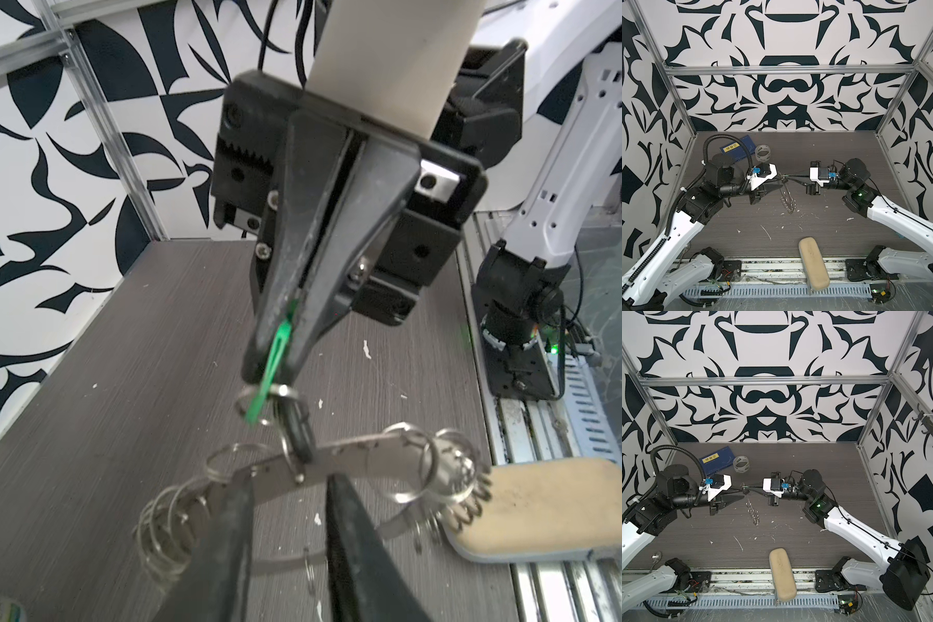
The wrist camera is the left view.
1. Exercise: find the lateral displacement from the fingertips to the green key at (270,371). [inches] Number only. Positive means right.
-0.1
